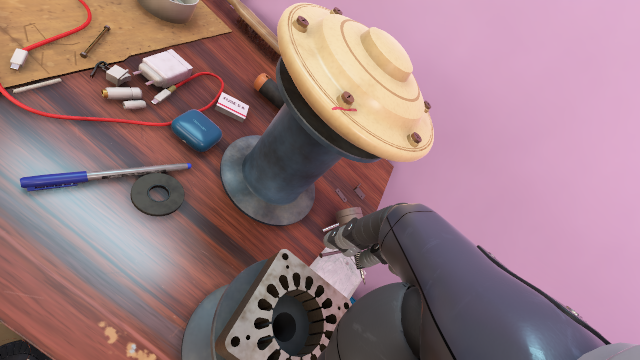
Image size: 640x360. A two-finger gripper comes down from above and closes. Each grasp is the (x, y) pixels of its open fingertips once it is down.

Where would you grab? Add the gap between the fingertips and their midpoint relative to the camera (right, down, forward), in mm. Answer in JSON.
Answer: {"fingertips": [[101, 84], [121, 65]], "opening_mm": 45, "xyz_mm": [-261, -132, 342]}

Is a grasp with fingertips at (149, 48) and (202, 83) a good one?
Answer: Yes

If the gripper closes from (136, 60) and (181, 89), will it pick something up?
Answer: Yes

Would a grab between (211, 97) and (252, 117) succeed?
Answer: Yes

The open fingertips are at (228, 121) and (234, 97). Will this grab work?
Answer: Yes

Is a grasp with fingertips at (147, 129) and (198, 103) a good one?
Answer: No

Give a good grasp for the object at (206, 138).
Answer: [[173, 114], [218, 153]]

